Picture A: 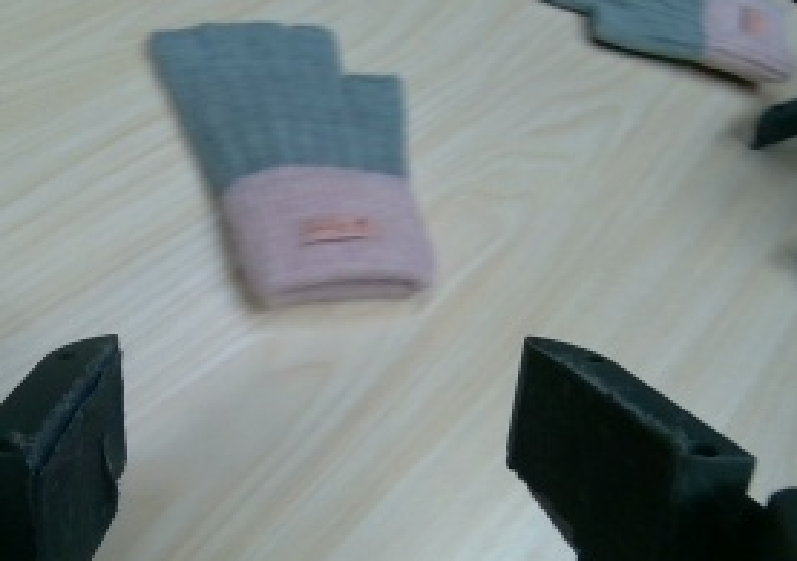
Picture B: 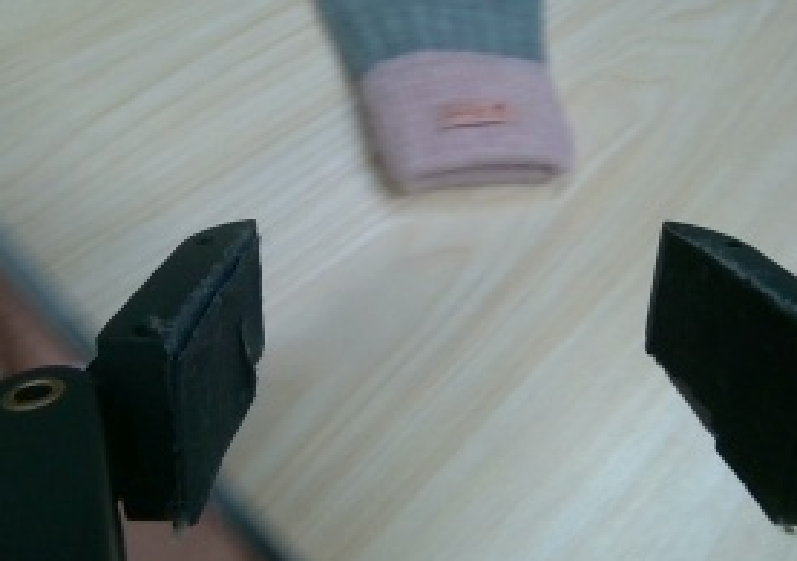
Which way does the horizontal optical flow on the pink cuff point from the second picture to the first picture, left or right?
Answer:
Left.
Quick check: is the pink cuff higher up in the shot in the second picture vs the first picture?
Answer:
Yes.
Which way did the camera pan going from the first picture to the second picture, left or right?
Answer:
Left.
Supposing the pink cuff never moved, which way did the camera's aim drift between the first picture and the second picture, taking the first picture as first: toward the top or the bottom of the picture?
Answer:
The bottom.
